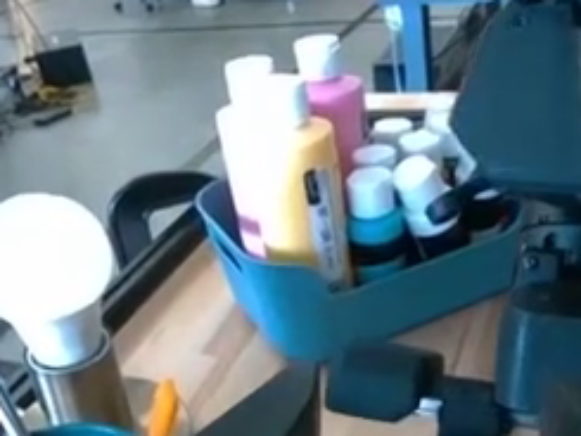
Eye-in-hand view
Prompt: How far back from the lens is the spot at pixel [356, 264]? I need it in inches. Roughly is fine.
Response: 18

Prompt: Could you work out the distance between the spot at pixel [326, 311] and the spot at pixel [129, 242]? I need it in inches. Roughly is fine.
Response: 11

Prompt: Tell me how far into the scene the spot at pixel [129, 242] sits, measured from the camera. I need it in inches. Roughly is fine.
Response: 26

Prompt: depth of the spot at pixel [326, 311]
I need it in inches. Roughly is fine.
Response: 17

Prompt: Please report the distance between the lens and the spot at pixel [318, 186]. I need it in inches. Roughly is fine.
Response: 16

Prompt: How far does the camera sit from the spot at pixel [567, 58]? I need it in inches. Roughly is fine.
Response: 9

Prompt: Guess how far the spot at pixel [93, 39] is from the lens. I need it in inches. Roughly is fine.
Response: 210

